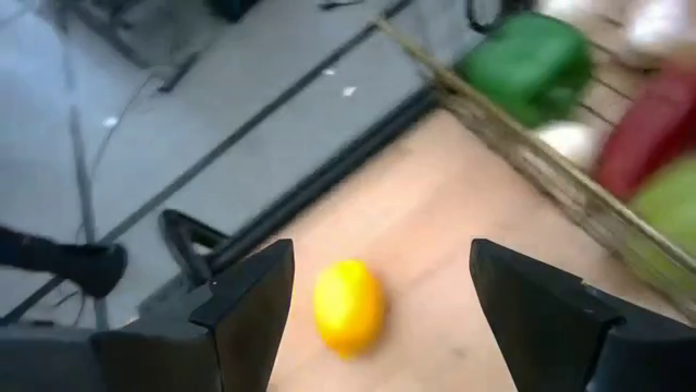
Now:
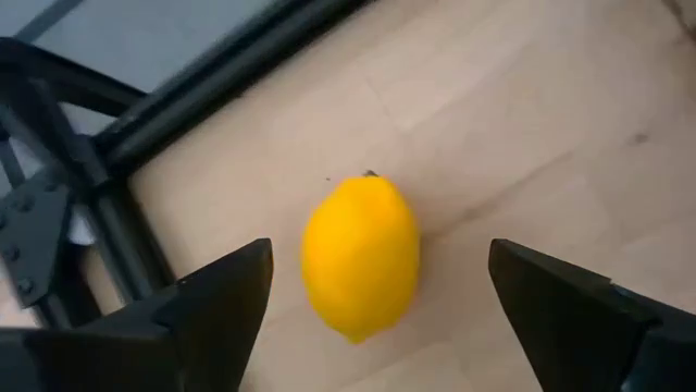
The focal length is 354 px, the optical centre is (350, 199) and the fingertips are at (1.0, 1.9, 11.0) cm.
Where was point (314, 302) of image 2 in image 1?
[320, 330]
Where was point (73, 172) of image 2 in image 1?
[194, 273]
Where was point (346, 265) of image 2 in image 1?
[335, 304]
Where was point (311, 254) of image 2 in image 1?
[319, 301]
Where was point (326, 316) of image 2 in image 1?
[327, 338]
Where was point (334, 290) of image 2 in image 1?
[330, 319]
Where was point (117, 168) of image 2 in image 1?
[215, 272]
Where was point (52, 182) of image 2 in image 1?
[182, 280]
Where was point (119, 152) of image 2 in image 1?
[217, 263]
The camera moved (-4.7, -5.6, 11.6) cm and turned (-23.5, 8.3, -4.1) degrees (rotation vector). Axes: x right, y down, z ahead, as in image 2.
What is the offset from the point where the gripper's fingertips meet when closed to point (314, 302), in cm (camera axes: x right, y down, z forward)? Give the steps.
Same point in image 1: (320, 330)
Lens distortion: small
Corrected for the turn = (320, 330) rotated by (23.5, -8.3, 4.1) degrees = (266, 176)
Disparity in y = 176 − 302 = -126 px
Pixels from centre = 176 − 199 = -23 px
Depth = (focal length × move down − pixels from centre × move ahead) / disparity = (354 × (-5.6) − (-23) × 11.6) / (-126) = (-1982.4 − (-266.8)) / (-126) = -1715.6 / (-126) = 13.6 cm
Right of the camera = (x − centre x) × depth / focal length = (314 − 350) × 13.6 / 354 = -1.4 cm
Down from the camera = (y − centre y) × depth / focal length = (302 − 199) × 13.6 / 354 = 4.0 cm
From the fingertips = (right, down, depth) − fingertips = (-1.4, 4.0, 13.6) − (1.0, 1.9, 11.0) = (-2.4, 2.1, 2.6) cm
Would closing now pinch that exact spot? no
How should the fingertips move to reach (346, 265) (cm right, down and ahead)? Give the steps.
Same point in image 1: (335, 304)
Lens distortion: small
Corrected for the turn = (335, 304) rotated by (23.5, -8.3, 4.1) degrees = (281, 153)
Disparity in y = 153 − 265 = -112 px
Pixels from centre = 153 − 199 = -46 px
Depth = (focal length × move down − pixels from centre × move ahead) / disparity = (354 × (-5.6) − (-46) × 11.6) / (-112) = (-1982.4 − (-533.6)) / (-112) = -1448.8 / (-112) = 12.9 cm
Right of the camera = (x − centre x) × depth / focal length = (346 − 350) × 12.9 / 354 = -0.1 cm
Down from the camera = (y − centre y) × depth / focal length = (265 − 199) × 12.9 / 354 = 2.4 cm
From the fingertips = (right, down, depth) − fingertips = (-0.1, 2.4, 12.9) − (1.0, 1.9, 11.0) = (-1.1, 0.5, 1.9) cm
Would closing now pinch that exact spot? no
